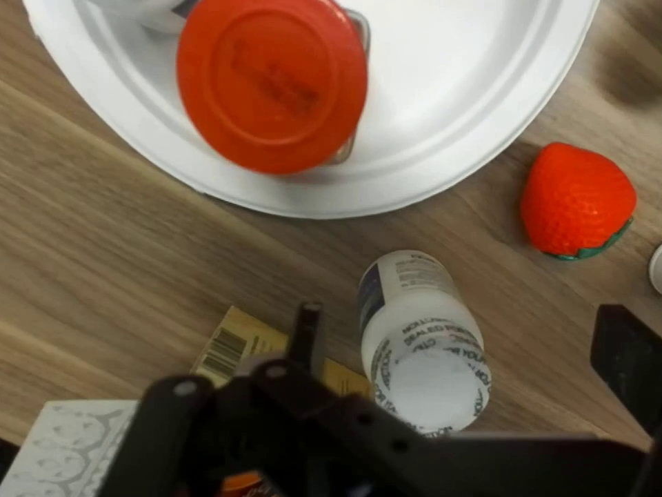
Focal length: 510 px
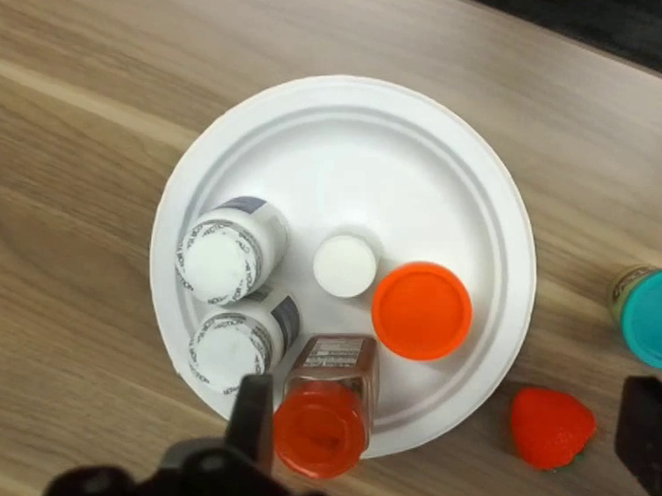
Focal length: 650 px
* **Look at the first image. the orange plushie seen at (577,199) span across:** 4.4 cm
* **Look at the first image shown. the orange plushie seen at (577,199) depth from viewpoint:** 19.5 cm
